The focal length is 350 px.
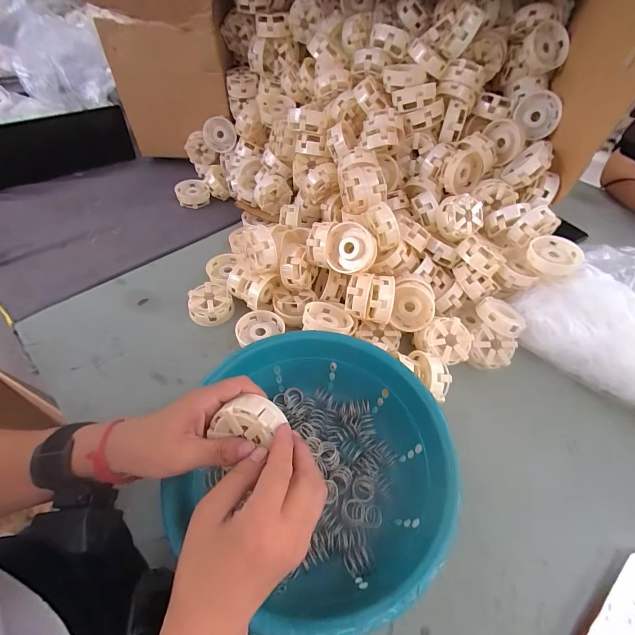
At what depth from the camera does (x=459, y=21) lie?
506 mm

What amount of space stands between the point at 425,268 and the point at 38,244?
663mm

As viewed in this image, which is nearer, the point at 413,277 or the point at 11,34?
the point at 413,277

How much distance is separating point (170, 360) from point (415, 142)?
50.4 centimetres

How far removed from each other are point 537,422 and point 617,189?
0.725 m

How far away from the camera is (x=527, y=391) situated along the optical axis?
0.476m

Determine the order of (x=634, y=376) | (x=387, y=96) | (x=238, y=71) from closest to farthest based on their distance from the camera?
(x=634, y=376), (x=387, y=96), (x=238, y=71)

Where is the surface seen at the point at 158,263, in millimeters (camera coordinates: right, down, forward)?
(-273, -93, 594)

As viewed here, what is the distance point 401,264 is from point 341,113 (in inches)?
10.85

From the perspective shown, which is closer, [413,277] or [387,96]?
[413,277]

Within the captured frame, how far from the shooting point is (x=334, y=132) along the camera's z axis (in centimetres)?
54.2

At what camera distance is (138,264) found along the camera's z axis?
0.597 meters

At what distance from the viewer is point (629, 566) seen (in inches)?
13.43

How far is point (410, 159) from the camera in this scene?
57.4 centimetres

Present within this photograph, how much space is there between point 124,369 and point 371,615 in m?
0.392

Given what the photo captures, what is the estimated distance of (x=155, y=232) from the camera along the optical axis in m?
0.663

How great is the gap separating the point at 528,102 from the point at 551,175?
0.438 feet

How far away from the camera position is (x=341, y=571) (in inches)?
12.07

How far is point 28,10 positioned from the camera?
0.811 metres

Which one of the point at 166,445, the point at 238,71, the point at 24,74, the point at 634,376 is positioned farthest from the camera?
the point at 24,74

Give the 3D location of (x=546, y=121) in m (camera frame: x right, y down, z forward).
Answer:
(0.364, -0.310, 0.547)

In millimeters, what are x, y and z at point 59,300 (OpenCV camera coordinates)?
(-397, -26, 530)
